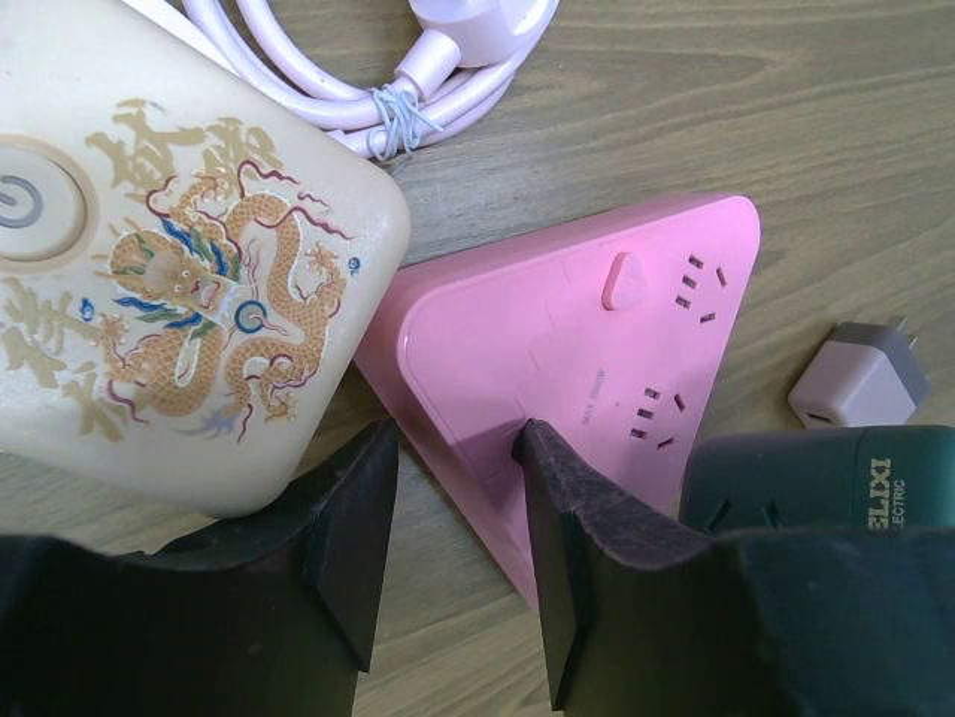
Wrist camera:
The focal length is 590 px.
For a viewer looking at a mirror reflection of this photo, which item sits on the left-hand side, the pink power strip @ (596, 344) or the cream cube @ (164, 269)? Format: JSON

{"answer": "the pink power strip"}

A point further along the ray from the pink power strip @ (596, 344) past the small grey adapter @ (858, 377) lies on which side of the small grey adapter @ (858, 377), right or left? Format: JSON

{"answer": "right"}

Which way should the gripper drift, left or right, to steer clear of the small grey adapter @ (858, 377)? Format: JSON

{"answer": "left"}

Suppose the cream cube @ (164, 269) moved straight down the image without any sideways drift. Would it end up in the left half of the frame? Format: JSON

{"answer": "yes"}

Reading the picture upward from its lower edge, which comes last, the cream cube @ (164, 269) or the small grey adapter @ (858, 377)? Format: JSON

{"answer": "the cream cube"}

